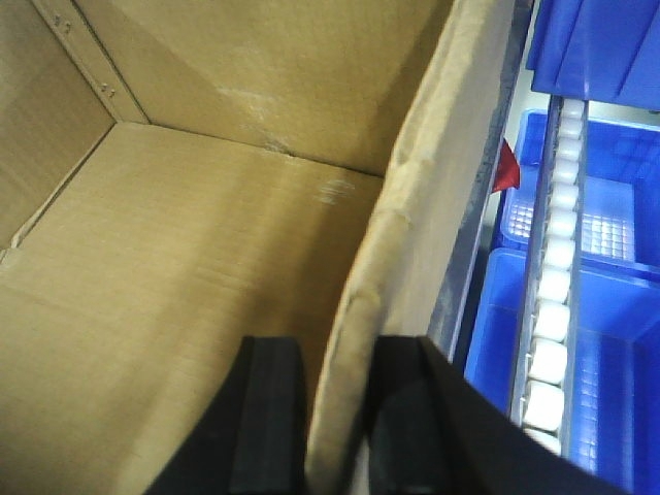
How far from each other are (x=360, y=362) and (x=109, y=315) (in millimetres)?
265

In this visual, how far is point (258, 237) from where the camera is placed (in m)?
0.34

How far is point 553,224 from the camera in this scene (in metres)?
0.47

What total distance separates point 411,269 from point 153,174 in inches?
11.84

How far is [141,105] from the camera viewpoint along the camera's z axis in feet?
1.27

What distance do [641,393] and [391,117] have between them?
3.025ft

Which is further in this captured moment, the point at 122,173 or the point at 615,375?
the point at 615,375

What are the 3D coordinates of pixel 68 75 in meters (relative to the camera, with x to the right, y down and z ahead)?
(-0.183, -0.109, 0.361)

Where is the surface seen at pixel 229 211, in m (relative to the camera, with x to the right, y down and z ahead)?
(-0.070, -0.013, 0.355)

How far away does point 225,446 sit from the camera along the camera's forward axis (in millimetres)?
77

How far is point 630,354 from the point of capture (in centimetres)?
99.9

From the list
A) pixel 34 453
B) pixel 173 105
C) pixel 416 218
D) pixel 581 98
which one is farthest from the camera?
pixel 581 98

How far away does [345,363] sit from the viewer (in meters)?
0.10

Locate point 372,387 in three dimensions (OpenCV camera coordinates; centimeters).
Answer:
(0.8, 3.0, 9.9)

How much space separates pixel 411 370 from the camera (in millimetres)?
99

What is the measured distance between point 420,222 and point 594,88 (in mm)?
506

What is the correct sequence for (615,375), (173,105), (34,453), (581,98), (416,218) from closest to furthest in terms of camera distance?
(416,218), (34,453), (173,105), (581,98), (615,375)

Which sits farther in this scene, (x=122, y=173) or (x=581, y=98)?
(x=581, y=98)

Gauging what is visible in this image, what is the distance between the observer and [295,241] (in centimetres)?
33.6

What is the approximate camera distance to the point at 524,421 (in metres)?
0.36

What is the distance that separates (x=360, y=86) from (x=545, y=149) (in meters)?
0.32

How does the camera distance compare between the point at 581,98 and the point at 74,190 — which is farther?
the point at 581,98
